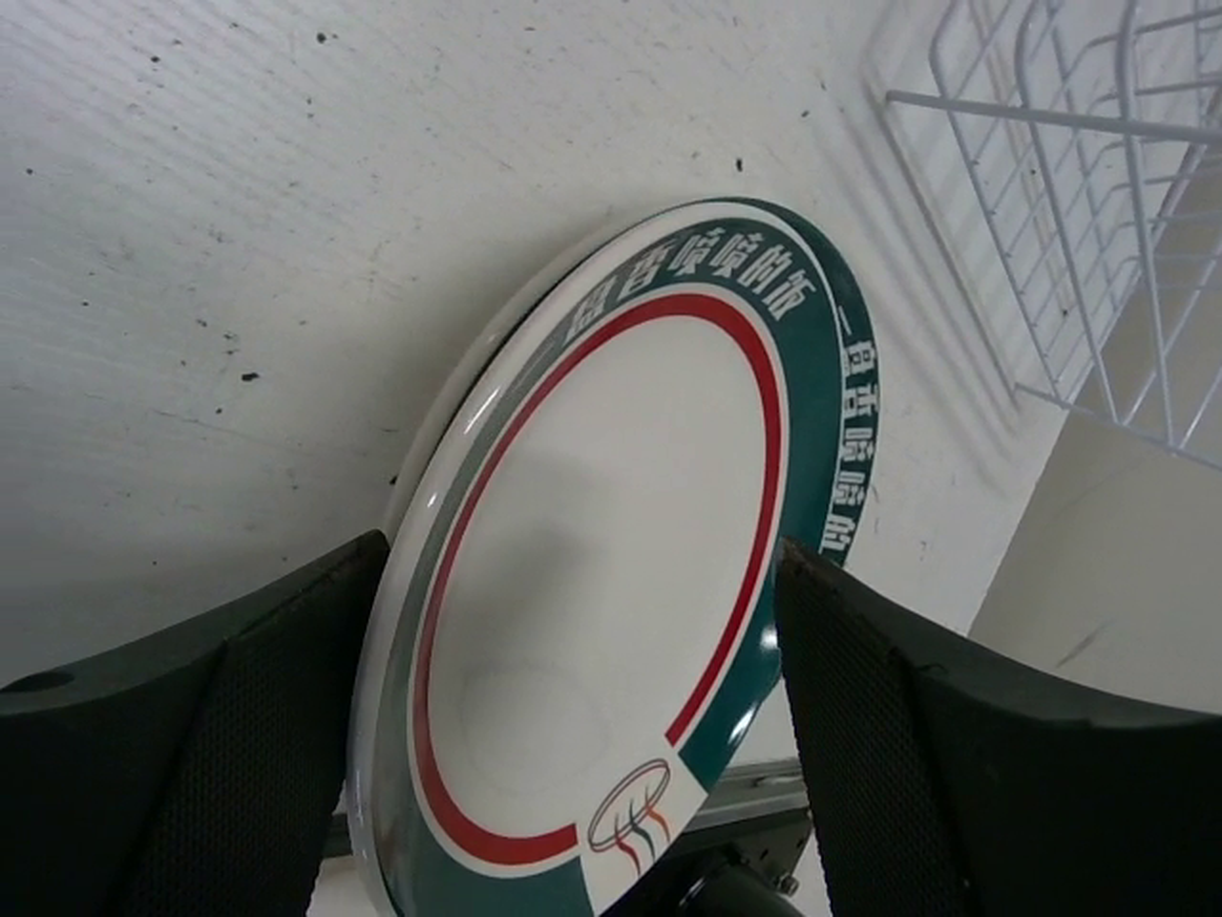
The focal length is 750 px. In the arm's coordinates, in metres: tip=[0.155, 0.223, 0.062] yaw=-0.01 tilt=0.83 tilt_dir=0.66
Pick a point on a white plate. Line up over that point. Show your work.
White plate: at (569, 667)
Spot straight below the gripper: (474, 487)
Error right in the picture: about 0.028 m
Error up in the picture: about -0.068 m
Picture right, in the arm's axes = (cos(yaw), sin(yaw)) = (cos(-0.01), sin(-0.01)) = (1.000, -0.010)
Picture up, in the arm's axes = (-sin(yaw), cos(yaw)) = (0.010, 1.000)
Move = error right * picture right + error up * picture up = 0.028 * (1.000, -0.010) + (-0.068) * (0.010, 1.000) = (0.027, -0.068) m
Goal = tip + move = (0.155, 0.223) + (0.027, -0.068) = (0.182, 0.155) m
Length of the move = sqrt(0.027^2 + (-0.068)^2) = 0.073 m
Lined up already (within 0.02 m)? 0.073 >= 0.02, so no
